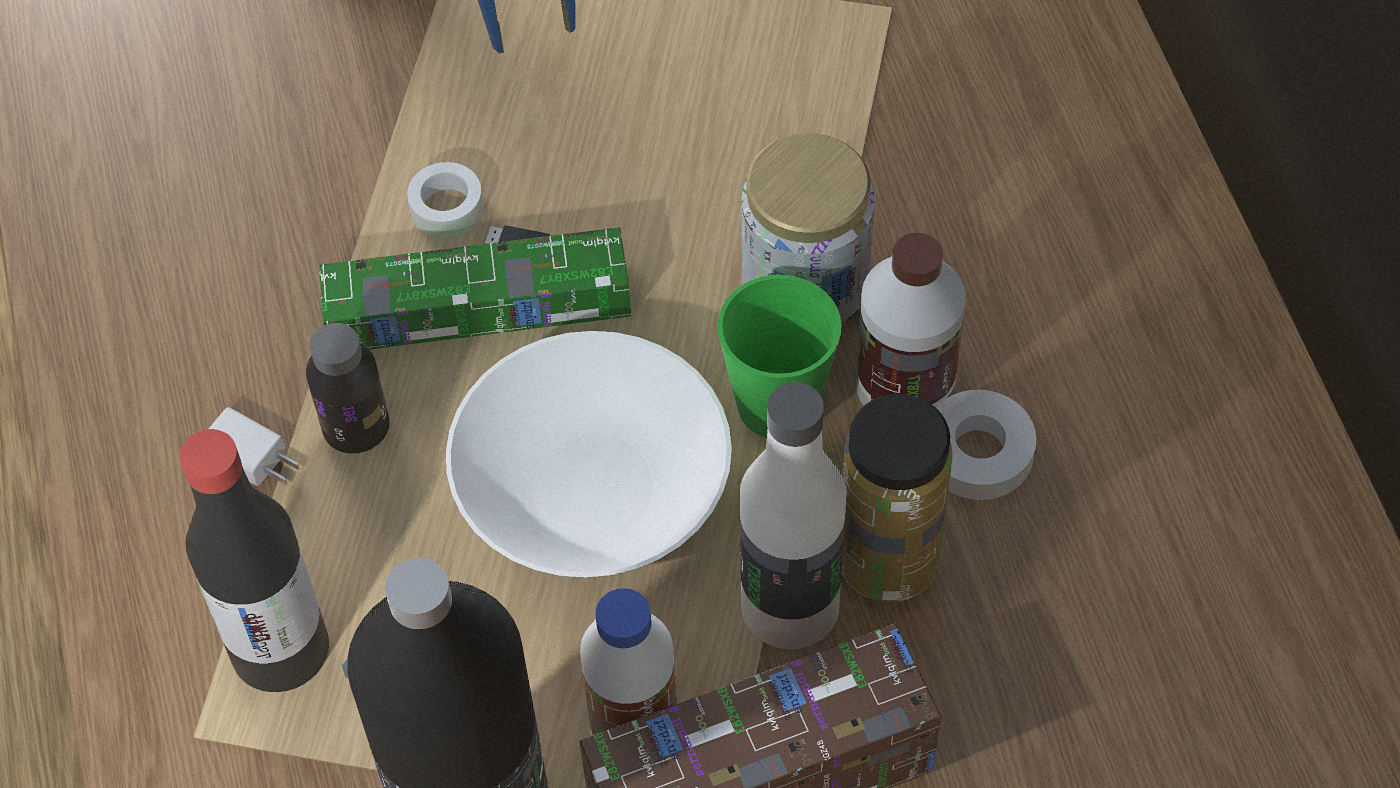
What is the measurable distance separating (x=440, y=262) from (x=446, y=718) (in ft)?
1.526

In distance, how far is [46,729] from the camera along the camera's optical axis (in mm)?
2133

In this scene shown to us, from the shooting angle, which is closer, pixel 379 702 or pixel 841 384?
pixel 379 702

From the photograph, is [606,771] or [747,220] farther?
[747,220]

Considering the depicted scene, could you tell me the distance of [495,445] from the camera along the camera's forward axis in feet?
5.087

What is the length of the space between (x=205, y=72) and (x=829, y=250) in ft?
1.629

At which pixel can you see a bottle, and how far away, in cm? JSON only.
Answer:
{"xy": [444, 686], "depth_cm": 119.8}

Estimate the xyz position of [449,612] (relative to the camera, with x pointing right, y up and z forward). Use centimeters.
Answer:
(-12.0, -10.4, 118.0)

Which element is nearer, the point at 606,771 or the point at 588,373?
the point at 606,771

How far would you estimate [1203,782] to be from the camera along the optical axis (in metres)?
1.443

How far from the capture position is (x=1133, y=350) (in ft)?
5.258

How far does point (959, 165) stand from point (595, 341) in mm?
299

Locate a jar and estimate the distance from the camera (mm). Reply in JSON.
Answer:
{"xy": [895, 496], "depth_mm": 1396}

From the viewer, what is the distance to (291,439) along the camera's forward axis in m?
1.579

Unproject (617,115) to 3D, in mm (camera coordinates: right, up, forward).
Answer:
(-57, 193, 1711)

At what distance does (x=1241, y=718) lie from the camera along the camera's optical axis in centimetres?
146.4

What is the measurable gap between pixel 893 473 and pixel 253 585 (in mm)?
361

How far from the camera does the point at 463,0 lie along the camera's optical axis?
5.803ft

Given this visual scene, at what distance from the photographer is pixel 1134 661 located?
1485 millimetres
